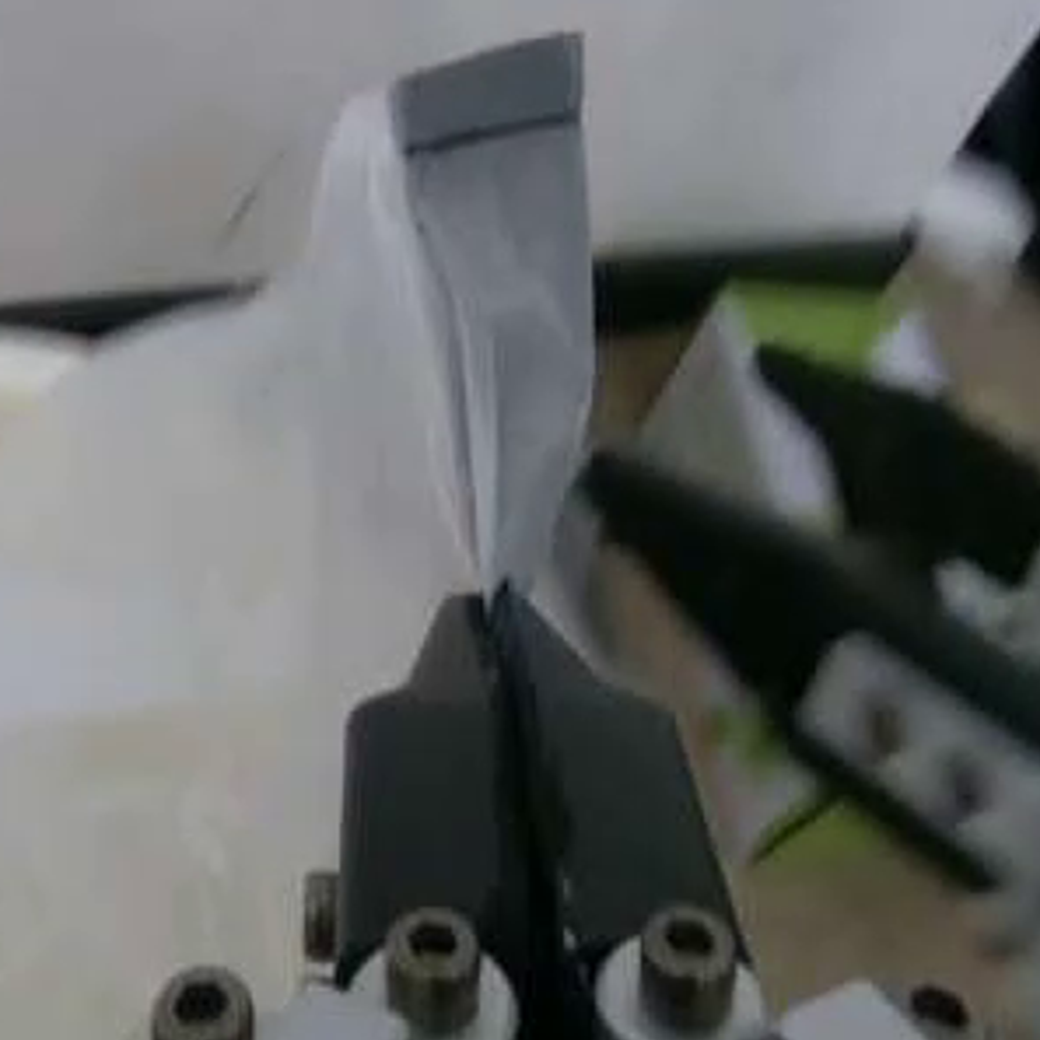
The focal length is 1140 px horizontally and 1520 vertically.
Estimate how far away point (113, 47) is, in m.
0.449
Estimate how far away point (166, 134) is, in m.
0.490
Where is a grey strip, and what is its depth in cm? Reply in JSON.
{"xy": [498, 110], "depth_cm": 16.8}
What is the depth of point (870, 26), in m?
0.605
